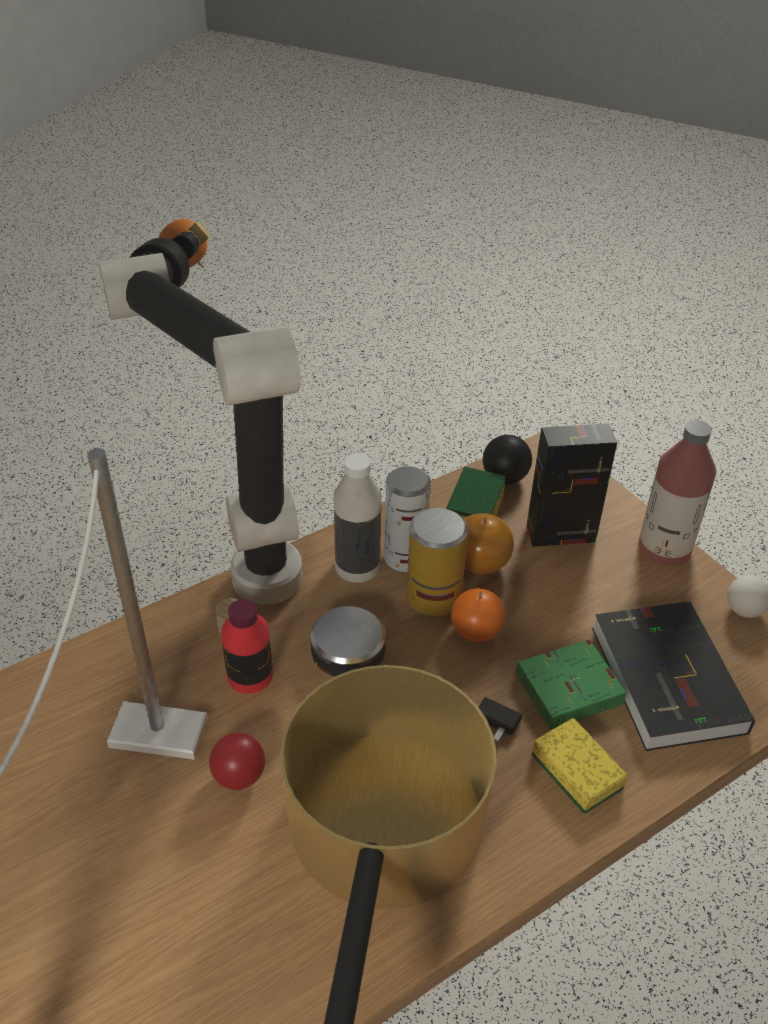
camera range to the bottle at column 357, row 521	1.21 meters.
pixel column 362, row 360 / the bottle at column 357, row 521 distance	1.71 meters.
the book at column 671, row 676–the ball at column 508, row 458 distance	0.37 meters.
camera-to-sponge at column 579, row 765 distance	1.06 meters.
